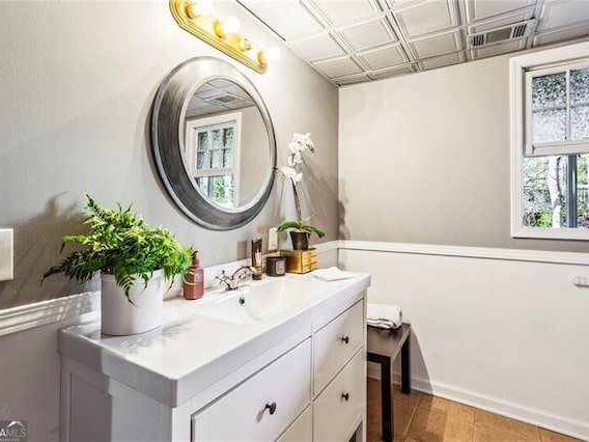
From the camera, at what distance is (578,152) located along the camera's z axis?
1.87 m

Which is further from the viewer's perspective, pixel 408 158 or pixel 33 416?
pixel 408 158

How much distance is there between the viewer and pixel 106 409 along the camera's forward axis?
0.82 m

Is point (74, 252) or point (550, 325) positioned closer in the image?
point (74, 252)

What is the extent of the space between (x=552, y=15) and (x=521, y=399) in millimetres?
2144

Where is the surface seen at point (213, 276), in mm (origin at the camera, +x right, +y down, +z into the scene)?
(-358, 244, 1437)

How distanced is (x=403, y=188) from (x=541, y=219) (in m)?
0.83

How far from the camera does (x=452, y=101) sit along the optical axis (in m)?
2.17

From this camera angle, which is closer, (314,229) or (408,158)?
(314,229)

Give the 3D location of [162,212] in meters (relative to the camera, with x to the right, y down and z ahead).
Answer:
(-0.50, -0.03, 1.24)

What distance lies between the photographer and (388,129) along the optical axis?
2.38 metres

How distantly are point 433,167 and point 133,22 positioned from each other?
74.6 inches

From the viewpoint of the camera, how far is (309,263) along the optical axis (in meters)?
1.82

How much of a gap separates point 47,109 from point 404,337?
2.09m

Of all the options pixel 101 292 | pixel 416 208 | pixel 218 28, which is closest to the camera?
pixel 101 292

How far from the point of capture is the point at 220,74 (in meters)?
1.46

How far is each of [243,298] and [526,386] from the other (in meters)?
1.85

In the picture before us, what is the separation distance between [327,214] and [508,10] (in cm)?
151

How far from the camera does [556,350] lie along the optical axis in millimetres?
1898

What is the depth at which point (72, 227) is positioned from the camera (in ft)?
3.20

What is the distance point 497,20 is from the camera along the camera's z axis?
1.67 metres

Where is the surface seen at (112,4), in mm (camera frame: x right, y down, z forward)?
(-593, -705, 1065)

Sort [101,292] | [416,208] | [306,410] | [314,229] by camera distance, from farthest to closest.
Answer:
[416,208], [314,229], [306,410], [101,292]
